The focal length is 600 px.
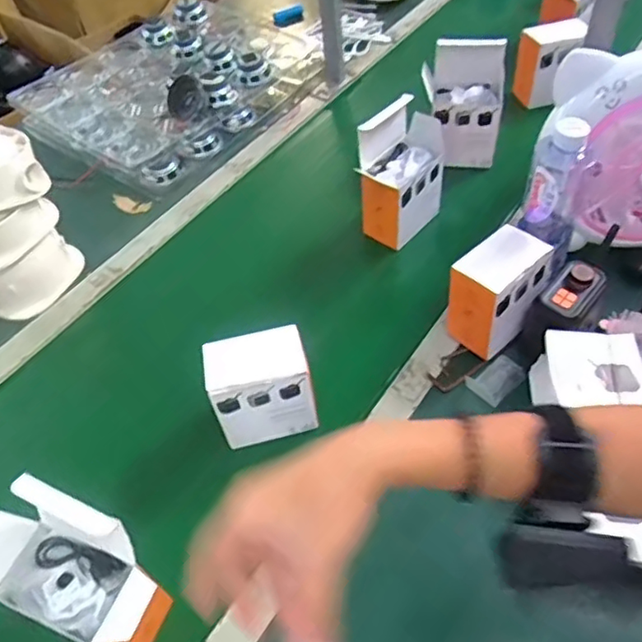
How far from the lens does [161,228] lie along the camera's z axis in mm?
871

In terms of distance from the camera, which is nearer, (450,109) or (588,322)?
(588,322)

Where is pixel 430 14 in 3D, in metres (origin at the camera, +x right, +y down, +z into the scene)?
(0.231, -0.648, 1.242)

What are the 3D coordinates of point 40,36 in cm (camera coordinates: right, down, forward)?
(-69.8, -70.9, 148.6)

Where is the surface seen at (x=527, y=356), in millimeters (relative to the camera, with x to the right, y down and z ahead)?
(244, 42, 704)

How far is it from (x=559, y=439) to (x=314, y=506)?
0.138 metres

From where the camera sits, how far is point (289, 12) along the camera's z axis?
3.976ft

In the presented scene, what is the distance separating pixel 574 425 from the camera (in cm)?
33.2

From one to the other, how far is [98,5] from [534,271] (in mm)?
1743

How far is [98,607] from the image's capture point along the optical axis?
1.543 ft

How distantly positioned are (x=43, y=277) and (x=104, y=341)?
0.117 metres

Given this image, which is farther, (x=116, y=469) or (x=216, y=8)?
(x=216, y=8)

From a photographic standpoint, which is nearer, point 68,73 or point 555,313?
point 555,313

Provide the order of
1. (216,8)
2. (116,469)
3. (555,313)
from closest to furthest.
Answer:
(555,313), (116,469), (216,8)

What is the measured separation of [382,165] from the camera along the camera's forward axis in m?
0.771

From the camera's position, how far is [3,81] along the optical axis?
1.382 m

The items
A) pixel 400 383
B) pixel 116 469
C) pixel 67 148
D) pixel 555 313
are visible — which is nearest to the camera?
pixel 555 313

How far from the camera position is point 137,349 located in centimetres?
86.2

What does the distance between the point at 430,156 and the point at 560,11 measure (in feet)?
1.686

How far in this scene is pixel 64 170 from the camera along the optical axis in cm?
104.4

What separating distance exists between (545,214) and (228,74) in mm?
627

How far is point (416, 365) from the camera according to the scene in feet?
2.286

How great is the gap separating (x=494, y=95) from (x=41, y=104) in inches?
29.75
